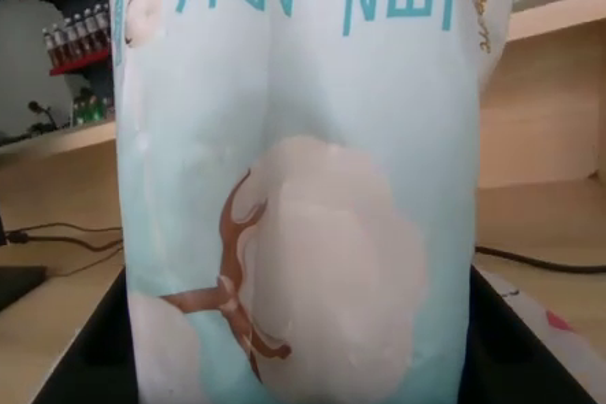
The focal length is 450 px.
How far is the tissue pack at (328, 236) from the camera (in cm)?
7.7
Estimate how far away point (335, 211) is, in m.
0.073
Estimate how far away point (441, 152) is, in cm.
7.1
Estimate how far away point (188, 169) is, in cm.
7.4
